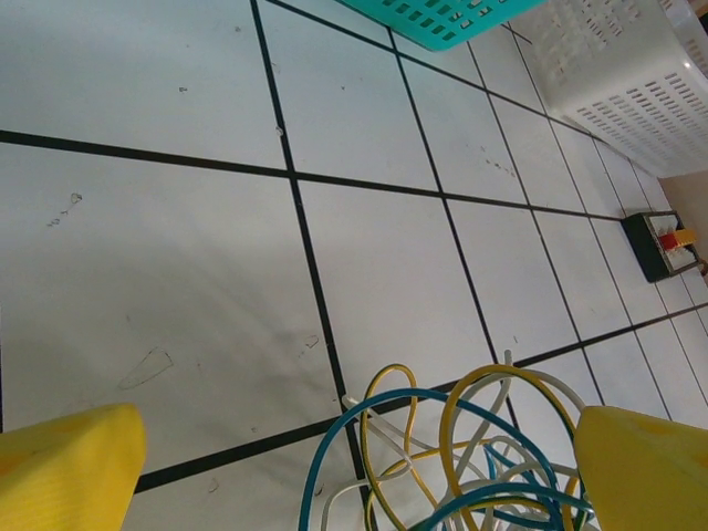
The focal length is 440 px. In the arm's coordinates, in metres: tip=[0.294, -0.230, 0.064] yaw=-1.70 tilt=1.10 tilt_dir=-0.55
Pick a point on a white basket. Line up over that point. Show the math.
White basket: at (621, 65)
Where the gripper would land: (243, 447)
Offset right in the image ≈ 0.248 m
Offset up in the image ≈ 0.292 m
Image right, in the arm's axes = (cos(yaw), sin(yaw)) = (cos(-1.70), sin(-1.70)) = (-0.129, -0.992)
Image up, in the arm's axes = (-sin(yaw), cos(yaw)) = (0.992, -0.129)
Move = offset right × image right + offset up × image up = 0.248 × (-0.129, -0.992) + 0.292 × (0.992, -0.129) = (0.258, -0.284) m
Goal = tip + move = (0.294, -0.230) + (0.258, -0.284) = (0.552, -0.514) m
Length of the move = √(0.258² + (-0.284)²) = 0.384 m
Already lined up (within 0.02 m)? 0.384 ≥ 0.02, so no
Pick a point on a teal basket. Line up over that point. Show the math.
Teal basket: at (438, 24)
Where the gripper would land: (243, 447)
Offset right in the image ≈ 0.083 m
Offset up in the image ≈ 0.247 m
Image right, in the arm's axes = (cos(yaw), sin(yaw)) = (cos(-1.70), sin(-1.70)) = (-0.129, -0.992)
Image up, in the arm's axes = (-sin(yaw), cos(yaw)) = (0.992, -0.129)
Move = offset right × image right + offset up × image up = 0.083 × (-0.129, -0.992) + 0.247 × (0.992, -0.129) = (0.234, -0.114) m
Goal = tip + move = (0.294, -0.230) + (0.234, -0.114) = (0.528, -0.344) m
Length of the move = √(0.234² + (-0.114)²) = 0.260 m
Already lined up (within 0.02 m)? 0.260 ≥ 0.02, so no
